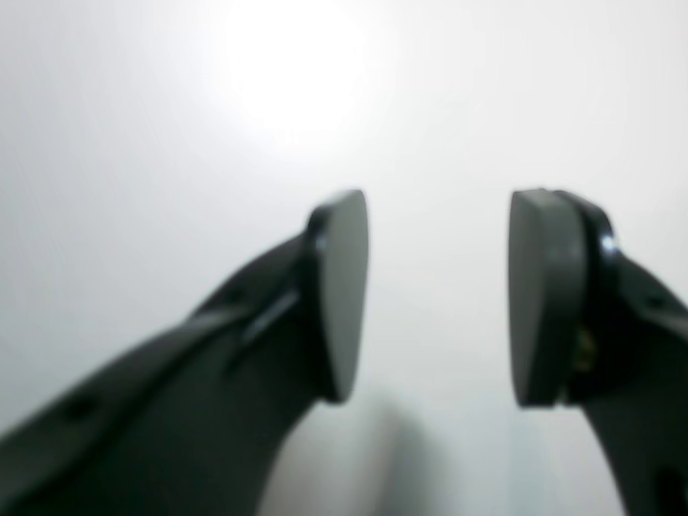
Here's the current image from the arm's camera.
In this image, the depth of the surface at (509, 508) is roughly 177 millimetres.
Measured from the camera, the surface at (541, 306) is 81 millimetres away.
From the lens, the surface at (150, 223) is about 170 millimetres away.
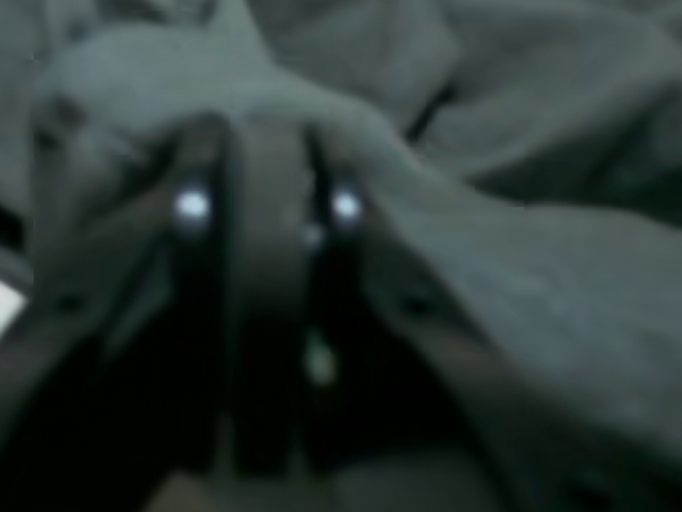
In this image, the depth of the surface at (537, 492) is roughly 66 millimetres.
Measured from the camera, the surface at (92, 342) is 80 millimetres away.
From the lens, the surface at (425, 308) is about 90 millimetres away.
